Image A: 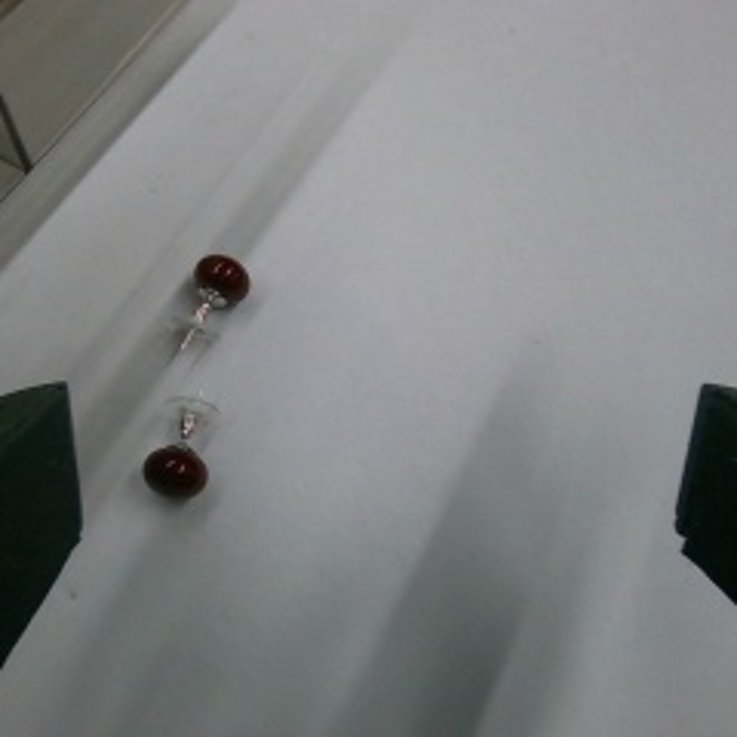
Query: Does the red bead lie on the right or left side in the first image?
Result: left
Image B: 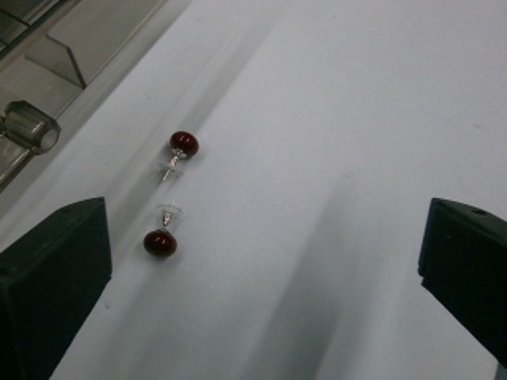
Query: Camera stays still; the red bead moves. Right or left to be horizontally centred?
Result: right
